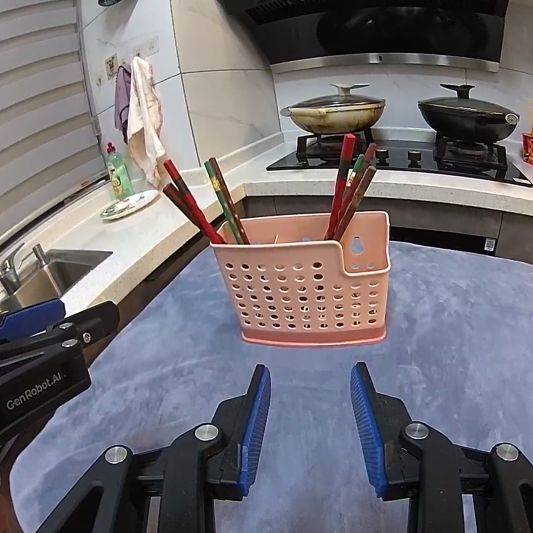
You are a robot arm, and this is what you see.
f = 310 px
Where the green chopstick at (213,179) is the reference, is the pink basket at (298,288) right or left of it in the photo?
right
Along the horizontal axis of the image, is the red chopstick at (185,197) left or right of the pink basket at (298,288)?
left
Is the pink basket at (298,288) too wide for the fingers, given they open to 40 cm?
no
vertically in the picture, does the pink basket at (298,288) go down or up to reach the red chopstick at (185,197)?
up
